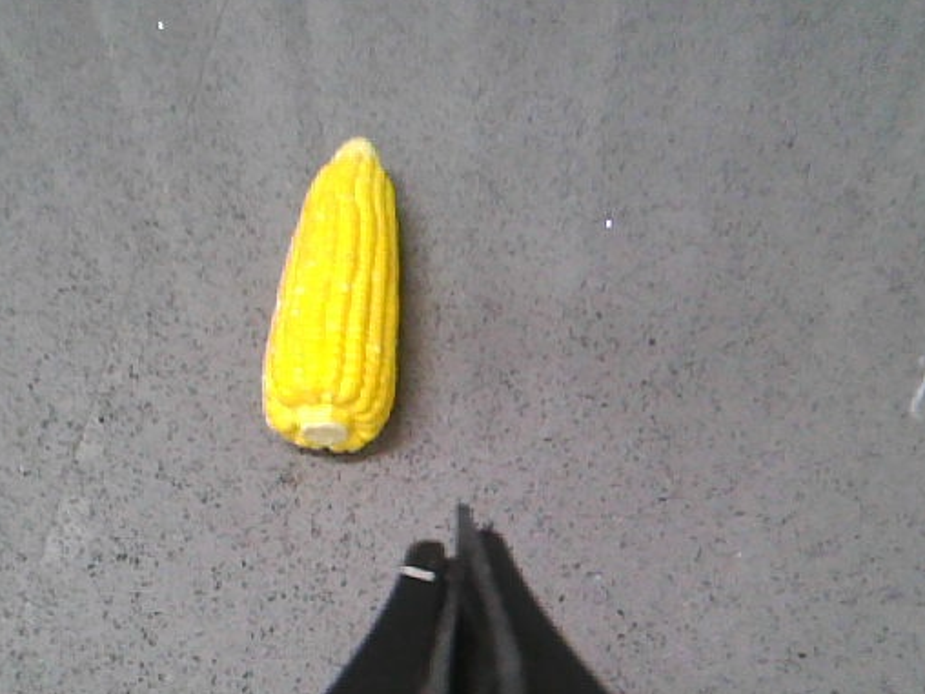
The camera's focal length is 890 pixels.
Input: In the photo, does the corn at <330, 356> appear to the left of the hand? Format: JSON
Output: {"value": true}
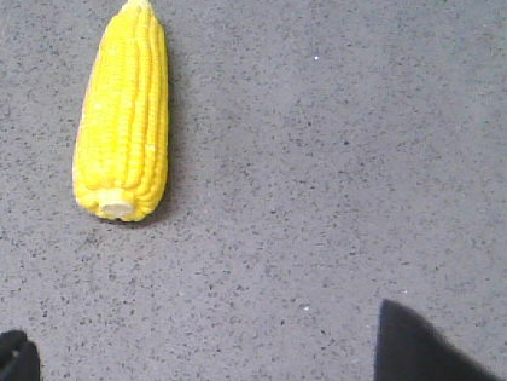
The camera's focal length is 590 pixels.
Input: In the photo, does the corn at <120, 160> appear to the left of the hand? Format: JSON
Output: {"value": true}
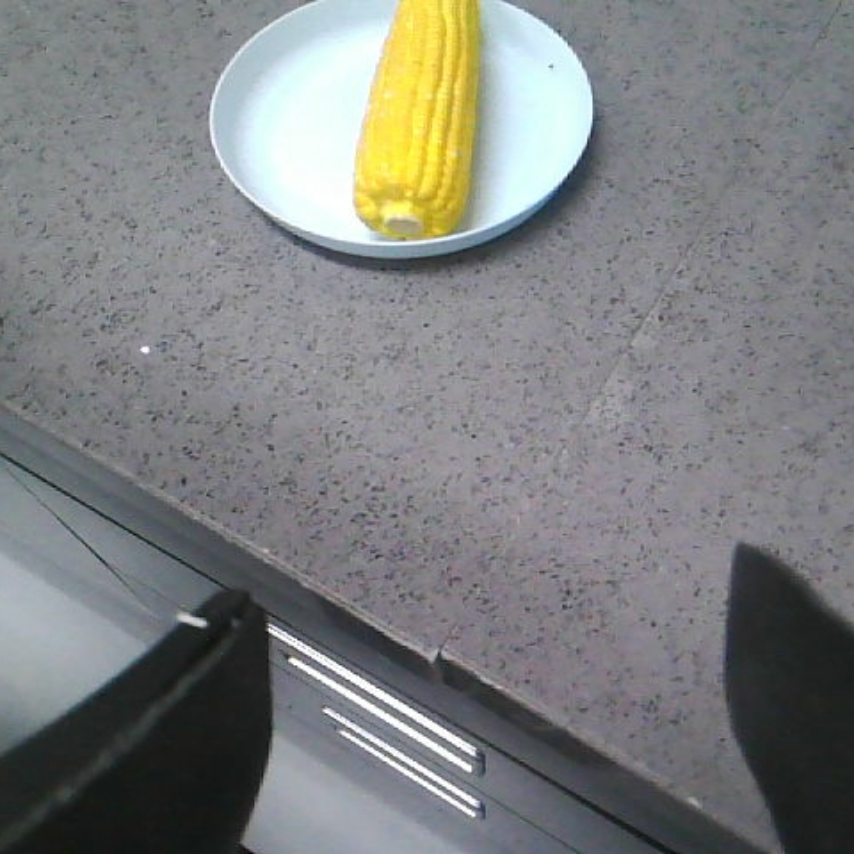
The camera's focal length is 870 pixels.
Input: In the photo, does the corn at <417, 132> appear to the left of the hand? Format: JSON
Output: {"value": true}
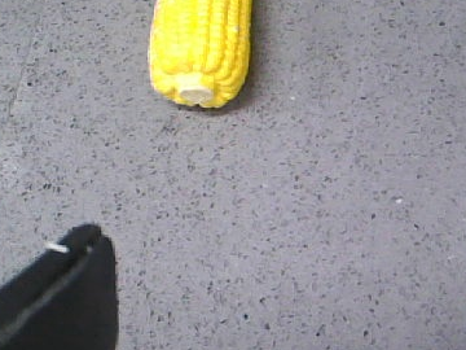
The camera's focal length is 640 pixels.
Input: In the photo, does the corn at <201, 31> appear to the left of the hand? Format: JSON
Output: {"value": true}
